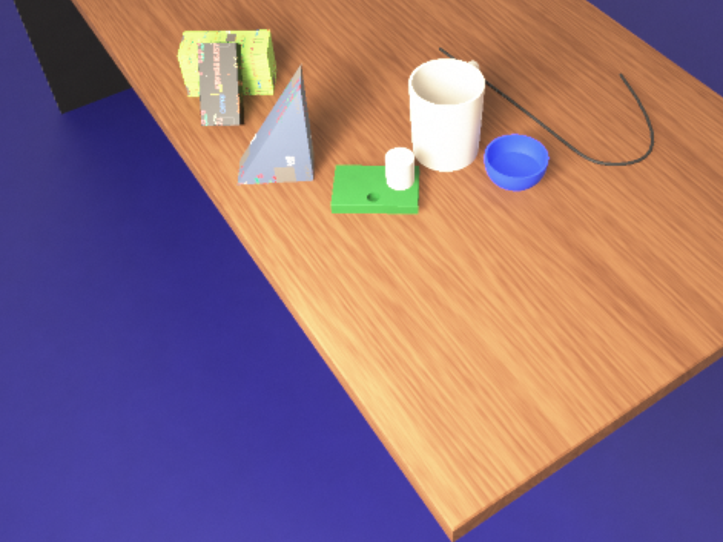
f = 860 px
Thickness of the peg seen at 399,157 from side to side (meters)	0.033 m
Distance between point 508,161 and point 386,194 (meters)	0.159 m
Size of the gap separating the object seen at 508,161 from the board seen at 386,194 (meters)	0.077 m
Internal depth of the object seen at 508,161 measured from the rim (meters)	0.023 m
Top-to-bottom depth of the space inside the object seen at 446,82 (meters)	0.100 m
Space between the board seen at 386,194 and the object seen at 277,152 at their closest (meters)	0.026 m
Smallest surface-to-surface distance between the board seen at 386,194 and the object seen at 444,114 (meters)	0.014 m
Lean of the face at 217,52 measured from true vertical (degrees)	41 degrees
